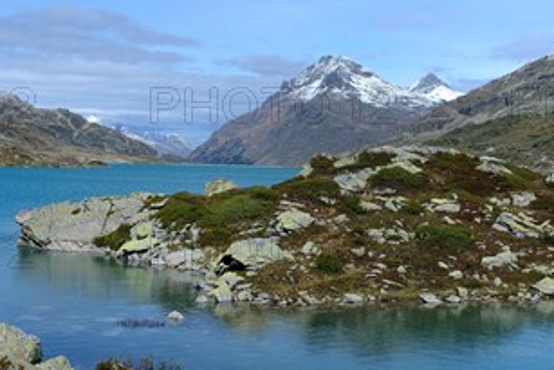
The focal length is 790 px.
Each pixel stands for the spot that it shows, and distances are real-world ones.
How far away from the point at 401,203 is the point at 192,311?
28351 millimetres

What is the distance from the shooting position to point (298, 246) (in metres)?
67.0

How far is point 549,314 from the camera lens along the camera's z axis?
55.6 m

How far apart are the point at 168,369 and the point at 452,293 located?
26.8 meters

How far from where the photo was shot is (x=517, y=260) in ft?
216

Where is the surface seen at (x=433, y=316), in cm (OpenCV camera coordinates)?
(1080, 906, 5427)

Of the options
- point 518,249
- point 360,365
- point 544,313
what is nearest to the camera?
point 360,365

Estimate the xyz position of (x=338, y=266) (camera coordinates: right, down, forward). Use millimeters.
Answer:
(4909, 6461, 63100)

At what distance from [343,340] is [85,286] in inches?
1017

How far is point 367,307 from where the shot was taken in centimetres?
5679

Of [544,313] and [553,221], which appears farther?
[553,221]

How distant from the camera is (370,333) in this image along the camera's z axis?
49638 millimetres

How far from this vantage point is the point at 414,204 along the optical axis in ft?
250

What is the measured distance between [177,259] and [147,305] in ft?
57.4

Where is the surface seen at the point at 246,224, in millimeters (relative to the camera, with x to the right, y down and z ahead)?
(-2803, 3708, 74452)

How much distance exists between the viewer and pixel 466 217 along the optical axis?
2923 inches

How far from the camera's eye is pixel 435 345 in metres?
46.7

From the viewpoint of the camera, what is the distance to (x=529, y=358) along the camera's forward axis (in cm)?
4396

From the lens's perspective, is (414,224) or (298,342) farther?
(414,224)

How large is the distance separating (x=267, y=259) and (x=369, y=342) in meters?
18.7

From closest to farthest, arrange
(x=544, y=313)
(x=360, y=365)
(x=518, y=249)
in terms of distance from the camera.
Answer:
1. (x=360, y=365)
2. (x=544, y=313)
3. (x=518, y=249)

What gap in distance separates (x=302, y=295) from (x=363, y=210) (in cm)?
1783
